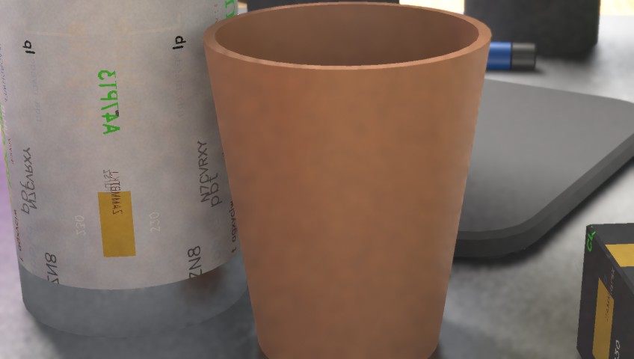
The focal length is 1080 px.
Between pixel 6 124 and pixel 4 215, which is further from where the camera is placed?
pixel 4 215

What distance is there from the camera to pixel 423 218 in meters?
0.263

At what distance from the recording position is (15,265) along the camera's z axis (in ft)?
1.140

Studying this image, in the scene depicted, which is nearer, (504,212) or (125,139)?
(125,139)

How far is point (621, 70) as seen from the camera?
1.812 feet

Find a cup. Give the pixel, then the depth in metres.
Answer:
[348, 168], 0.250 metres

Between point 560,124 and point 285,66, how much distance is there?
0.740ft

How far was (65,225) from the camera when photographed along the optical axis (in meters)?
0.293

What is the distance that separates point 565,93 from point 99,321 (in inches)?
10.27

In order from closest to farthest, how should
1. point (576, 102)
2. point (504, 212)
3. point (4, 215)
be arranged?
point (504, 212)
point (4, 215)
point (576, 102)

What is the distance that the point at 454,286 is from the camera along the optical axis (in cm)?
32.9

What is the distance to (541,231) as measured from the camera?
0.357 meters

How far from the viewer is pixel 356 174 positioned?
0.823ft

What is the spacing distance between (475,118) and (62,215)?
0.113m

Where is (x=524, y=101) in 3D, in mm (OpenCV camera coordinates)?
(90, -34, 472)

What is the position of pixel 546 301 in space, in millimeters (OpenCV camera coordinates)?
(67, 36, 319)

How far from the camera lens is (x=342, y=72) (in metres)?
0.239

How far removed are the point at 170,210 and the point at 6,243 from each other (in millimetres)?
97
